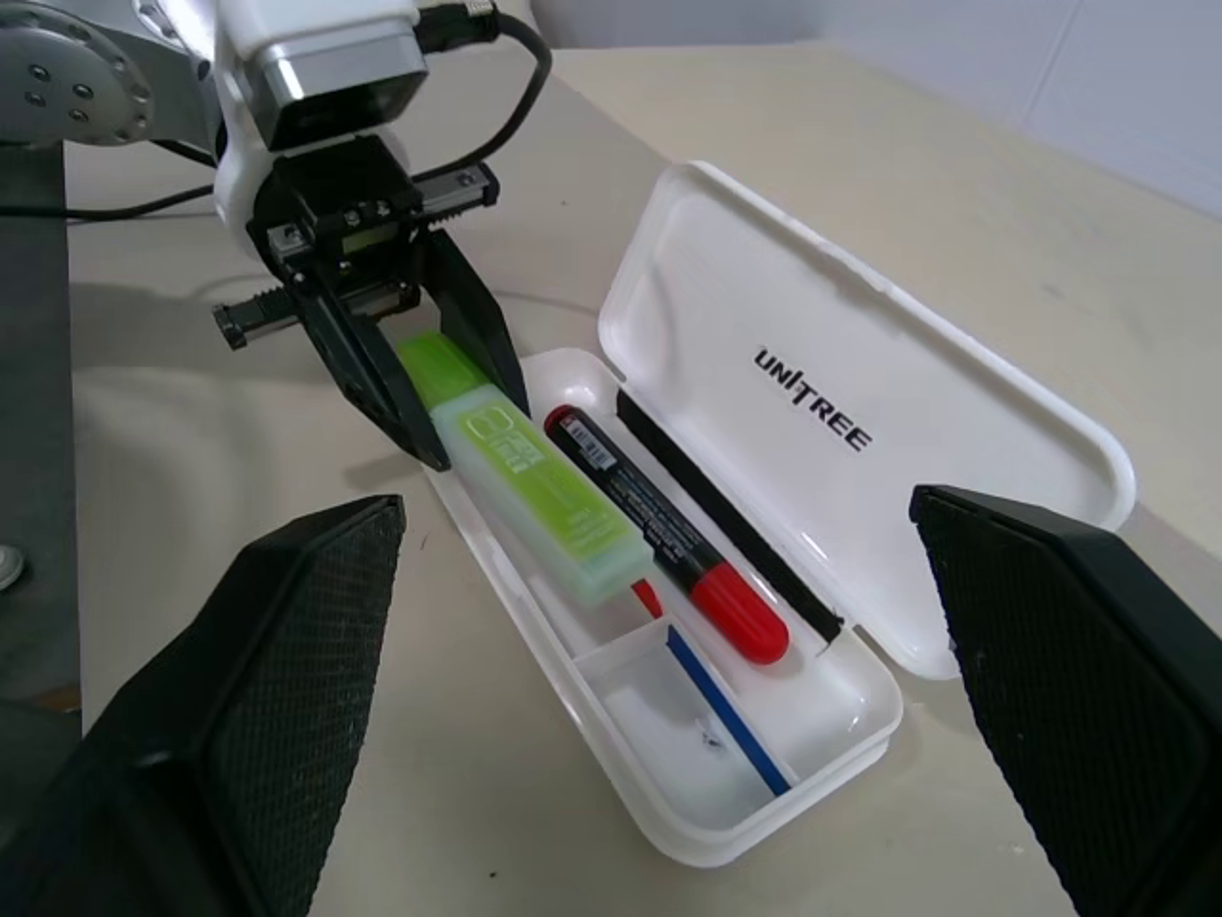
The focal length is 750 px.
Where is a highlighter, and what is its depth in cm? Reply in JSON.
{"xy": [526, 478], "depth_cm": 22.0}
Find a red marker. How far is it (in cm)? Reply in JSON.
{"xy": [657, 524], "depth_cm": 25.0}
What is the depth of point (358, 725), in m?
0.083
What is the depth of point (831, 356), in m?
0.238
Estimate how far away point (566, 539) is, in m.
0.205
